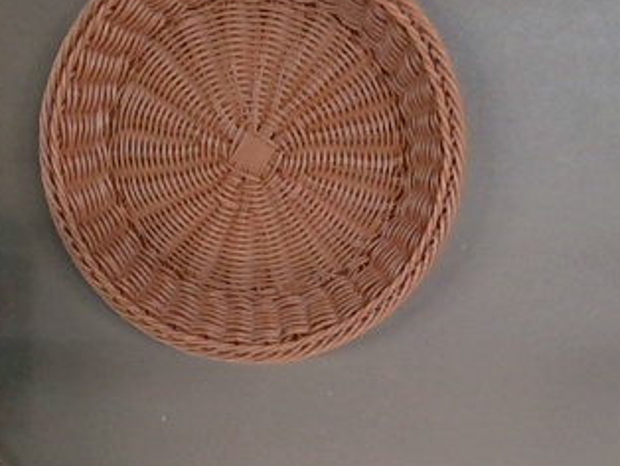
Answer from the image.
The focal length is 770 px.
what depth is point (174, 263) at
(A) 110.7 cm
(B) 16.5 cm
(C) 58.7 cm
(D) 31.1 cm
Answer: (C)
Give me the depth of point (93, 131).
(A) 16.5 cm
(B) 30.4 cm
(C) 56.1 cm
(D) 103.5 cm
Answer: (C)
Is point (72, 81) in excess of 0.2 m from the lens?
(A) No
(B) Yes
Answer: (B)
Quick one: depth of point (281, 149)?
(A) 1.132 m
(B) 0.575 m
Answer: (B)
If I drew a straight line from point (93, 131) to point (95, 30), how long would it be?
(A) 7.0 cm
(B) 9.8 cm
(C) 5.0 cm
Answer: (A)
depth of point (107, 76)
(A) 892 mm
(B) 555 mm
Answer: (B)
